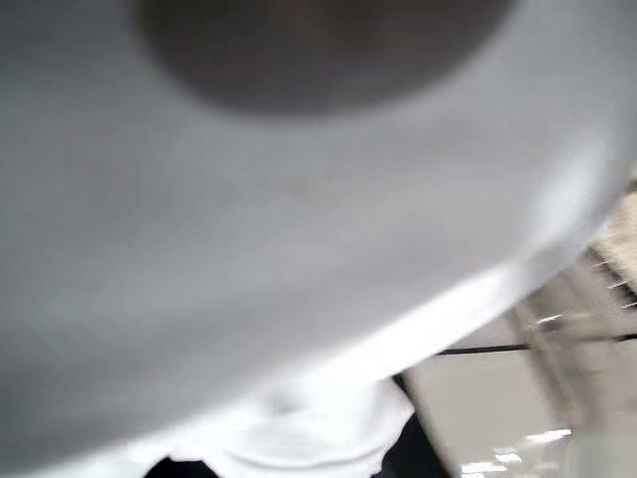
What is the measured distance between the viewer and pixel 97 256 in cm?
7.0

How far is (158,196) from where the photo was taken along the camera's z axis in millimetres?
71

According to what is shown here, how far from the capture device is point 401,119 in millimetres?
85

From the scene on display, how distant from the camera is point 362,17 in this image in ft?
0.237

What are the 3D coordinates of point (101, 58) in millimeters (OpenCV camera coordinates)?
(-38, -37, 59)

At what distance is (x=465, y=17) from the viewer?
0.264ft

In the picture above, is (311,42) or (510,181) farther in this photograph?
(510,181)

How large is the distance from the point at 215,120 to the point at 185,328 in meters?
0.053

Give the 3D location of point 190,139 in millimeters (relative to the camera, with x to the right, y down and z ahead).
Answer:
(-25, -25, 70)

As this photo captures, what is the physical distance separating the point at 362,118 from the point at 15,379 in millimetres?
102

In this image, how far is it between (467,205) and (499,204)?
0.044 feet

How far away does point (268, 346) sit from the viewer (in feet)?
0.315

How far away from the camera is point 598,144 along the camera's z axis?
106mm

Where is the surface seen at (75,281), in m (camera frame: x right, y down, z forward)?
(-0.051, 0.006, 0.070)

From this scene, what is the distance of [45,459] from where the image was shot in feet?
0.259

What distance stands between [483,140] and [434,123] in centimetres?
1.8

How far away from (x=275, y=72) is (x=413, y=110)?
0.125 feet

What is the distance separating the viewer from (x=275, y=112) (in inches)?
2.93

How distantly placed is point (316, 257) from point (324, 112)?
0.038 meters

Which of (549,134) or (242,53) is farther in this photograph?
(549,134)

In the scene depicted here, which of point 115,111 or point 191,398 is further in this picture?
point 191,398
